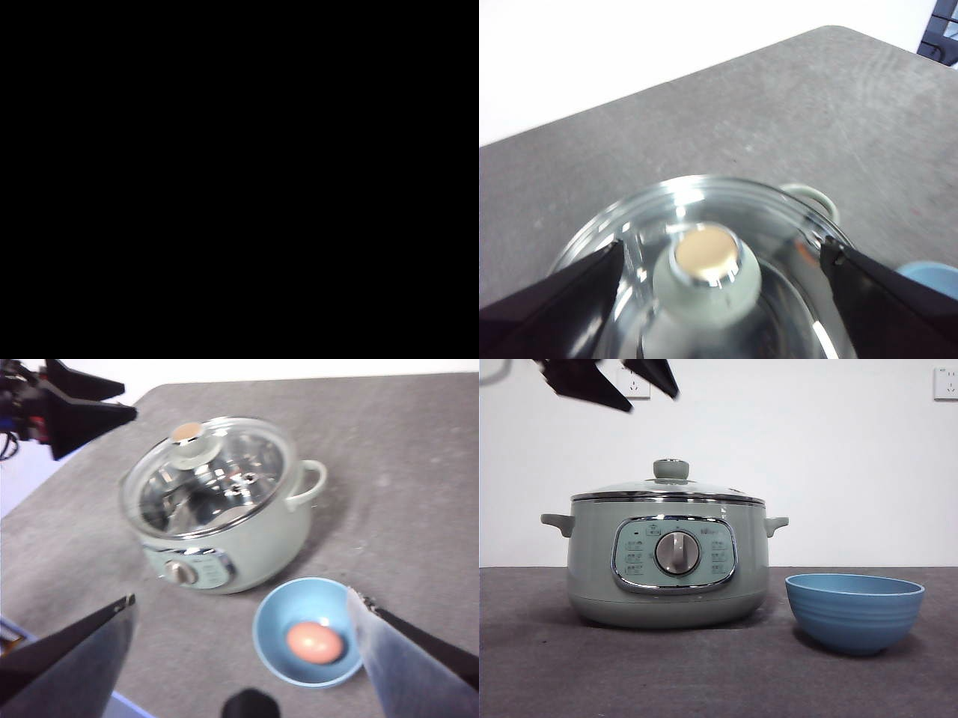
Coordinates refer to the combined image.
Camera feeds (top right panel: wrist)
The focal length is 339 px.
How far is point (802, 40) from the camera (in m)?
0.868
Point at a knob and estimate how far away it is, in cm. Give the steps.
Location: (707, 273)
Edge pixels: (674, 242), (742, 318)
Size in pixels = √((742 - 674)² + (318 - 242)²) = 102 px
Physical size ≈ 6.2 cm
Depth = focal length · physical size / size in pixels = 339 · 6.2 / 102 = 20.6 cm
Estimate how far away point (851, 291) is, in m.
0.110
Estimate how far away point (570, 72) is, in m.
0.601
